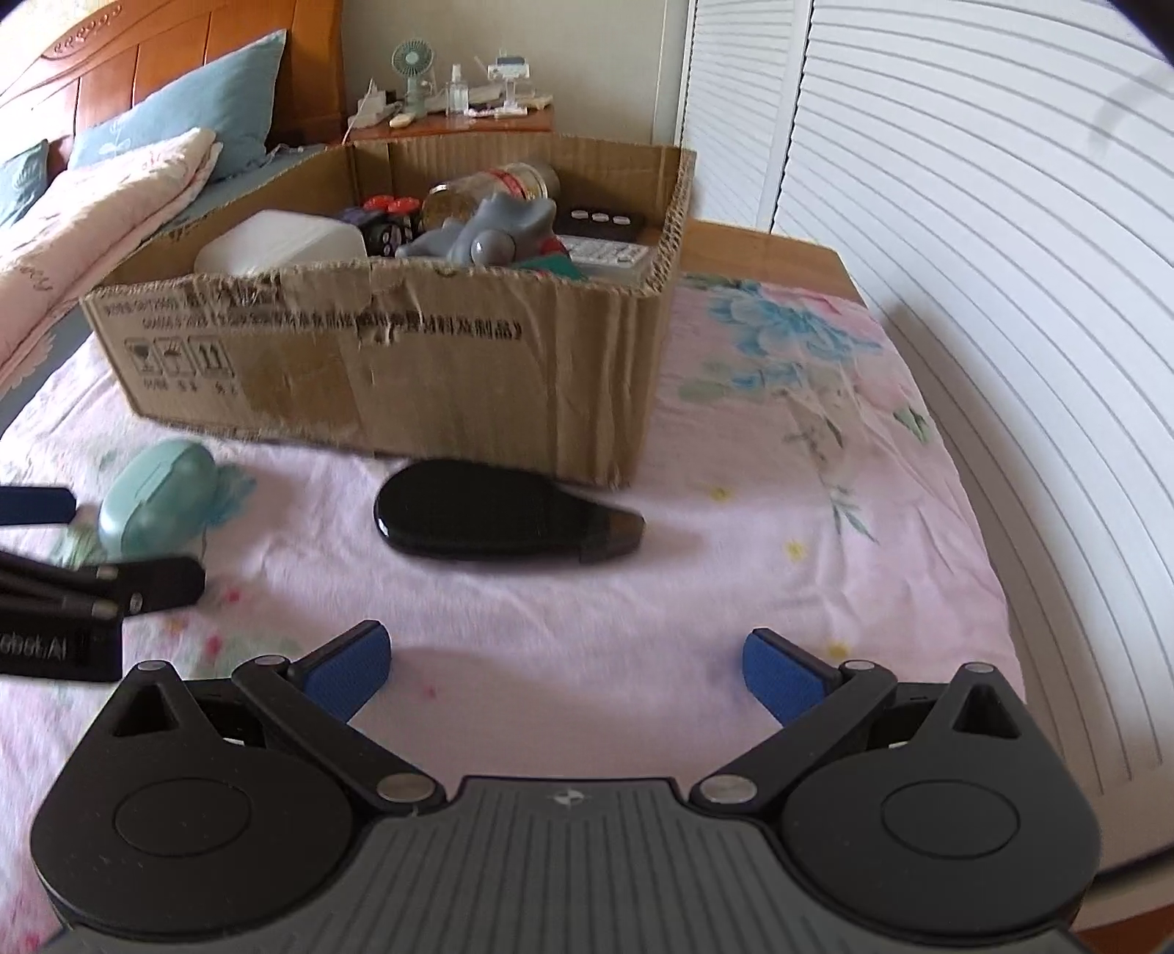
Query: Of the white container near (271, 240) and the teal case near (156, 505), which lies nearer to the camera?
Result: The teal case.
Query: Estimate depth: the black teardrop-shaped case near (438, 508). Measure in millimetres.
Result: 170 millimetres.
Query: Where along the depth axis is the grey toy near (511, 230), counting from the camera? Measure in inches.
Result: 7.3 inches.
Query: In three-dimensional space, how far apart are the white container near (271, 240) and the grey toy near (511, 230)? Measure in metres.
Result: 0.126 metres.
